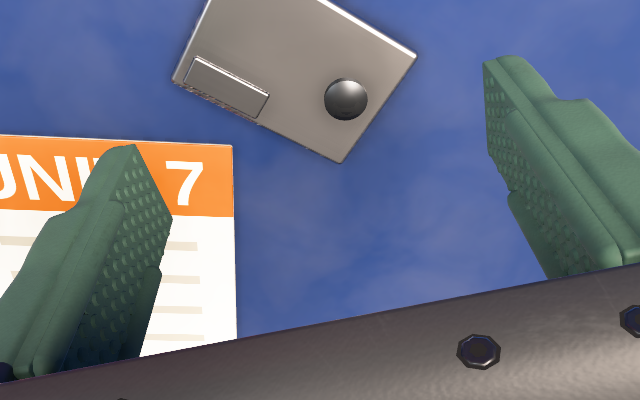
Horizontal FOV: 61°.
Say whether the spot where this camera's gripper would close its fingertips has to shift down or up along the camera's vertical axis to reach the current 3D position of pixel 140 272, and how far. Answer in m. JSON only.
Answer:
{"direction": "down", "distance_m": 0.033}

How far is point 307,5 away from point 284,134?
5.0 centimetres

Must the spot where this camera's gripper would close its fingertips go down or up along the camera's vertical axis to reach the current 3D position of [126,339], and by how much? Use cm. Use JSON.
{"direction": "down", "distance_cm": 4.6}

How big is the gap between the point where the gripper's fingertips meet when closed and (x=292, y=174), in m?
0.076

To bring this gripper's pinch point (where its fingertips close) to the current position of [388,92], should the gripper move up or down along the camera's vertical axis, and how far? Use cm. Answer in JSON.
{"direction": "up", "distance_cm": 2.5}

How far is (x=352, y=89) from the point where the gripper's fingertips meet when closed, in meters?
0.052

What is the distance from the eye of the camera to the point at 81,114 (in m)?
0.208

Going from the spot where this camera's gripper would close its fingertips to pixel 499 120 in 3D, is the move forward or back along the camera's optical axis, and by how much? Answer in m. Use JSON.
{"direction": "back", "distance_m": 0.018}

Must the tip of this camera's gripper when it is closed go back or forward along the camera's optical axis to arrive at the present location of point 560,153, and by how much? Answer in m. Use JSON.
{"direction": "back", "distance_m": 0.051}

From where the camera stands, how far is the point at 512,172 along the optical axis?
0.426 feet

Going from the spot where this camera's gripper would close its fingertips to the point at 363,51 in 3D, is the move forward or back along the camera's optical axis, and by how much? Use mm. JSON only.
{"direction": "forward", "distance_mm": 40}

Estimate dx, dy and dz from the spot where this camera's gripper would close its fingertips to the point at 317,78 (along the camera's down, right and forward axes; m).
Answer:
(-0.029, 0.001, 0.045)

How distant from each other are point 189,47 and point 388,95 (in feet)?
0.243

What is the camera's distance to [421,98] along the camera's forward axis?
0.210 metres

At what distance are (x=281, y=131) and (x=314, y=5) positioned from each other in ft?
0.162

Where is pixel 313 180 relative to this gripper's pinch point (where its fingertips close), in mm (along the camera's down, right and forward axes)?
(7, -1, 77)

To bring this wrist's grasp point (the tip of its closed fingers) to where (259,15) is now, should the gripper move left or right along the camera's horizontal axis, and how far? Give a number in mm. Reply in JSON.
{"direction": "left", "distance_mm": 19}

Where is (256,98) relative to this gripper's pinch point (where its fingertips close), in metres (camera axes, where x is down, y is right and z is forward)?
(-0.022, -0.022, 0.046)

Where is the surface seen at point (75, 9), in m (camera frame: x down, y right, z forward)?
(-0.065, -0.084, 0.185)

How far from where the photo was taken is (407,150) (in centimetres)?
22.3
